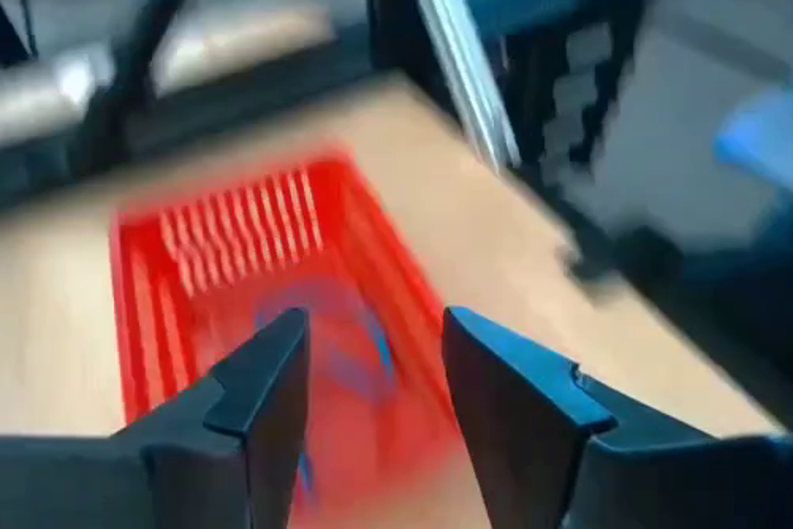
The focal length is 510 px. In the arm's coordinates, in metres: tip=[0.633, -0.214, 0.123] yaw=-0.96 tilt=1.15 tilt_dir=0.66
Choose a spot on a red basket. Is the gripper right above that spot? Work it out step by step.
Red basket: at (277, 243)
Where the gripper would land: (397, 518)
Error right in the picture ~ -0.050 m
Error up in the picture ~ 0.125 m
Picture right, in the arm's axes = (cos(yaw), sin(yaw)) = (cos(-0.96), sin(-0.96)) = (0.574, -0.819)
Picture up, in the arm's axes = (-sin(yaw), cos(yaw)) = (0.819, 0.574)
Move = error right * picture right + error up * picture up = -0.050 * (0.574, -0.819) + 0.125 * (0.819, 0.574) = (0.074, 0.113) m
Target = tip + move = (0.633, -0.214) + (0.074, 0.113) = (0.707, -0.101) m
Distance to move = sqrt(0.074**2 + 0.113**2) = 0.135 m
Lined up (within 0.02 m)? 0.135 >= 0.02, so no
